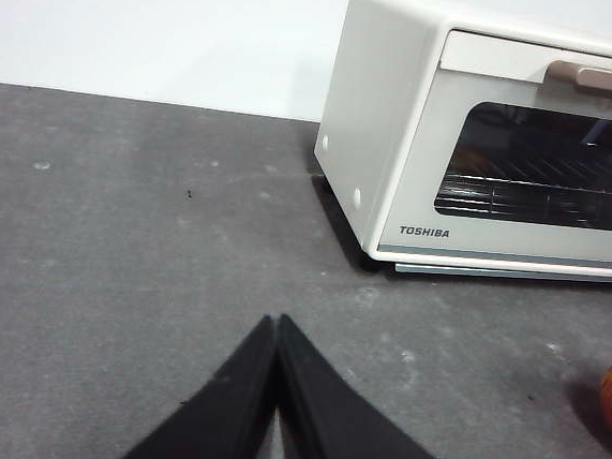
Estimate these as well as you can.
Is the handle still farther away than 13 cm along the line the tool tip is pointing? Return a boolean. True
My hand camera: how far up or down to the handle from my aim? Up by 4.4 cm
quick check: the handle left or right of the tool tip Right
